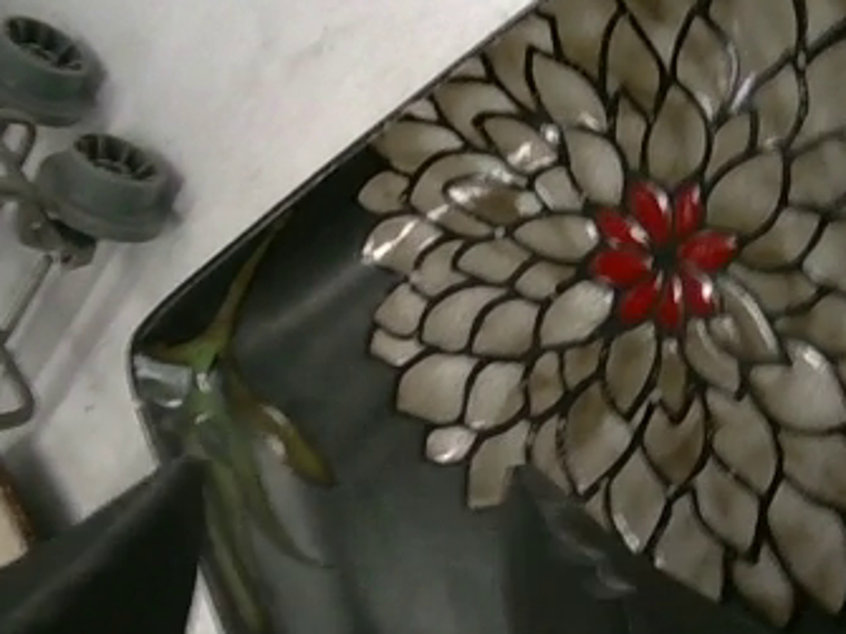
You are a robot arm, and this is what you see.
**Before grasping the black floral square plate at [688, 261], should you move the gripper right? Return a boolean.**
True

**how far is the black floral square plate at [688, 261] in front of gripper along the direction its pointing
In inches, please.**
2.1

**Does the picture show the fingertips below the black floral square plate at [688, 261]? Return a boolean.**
True

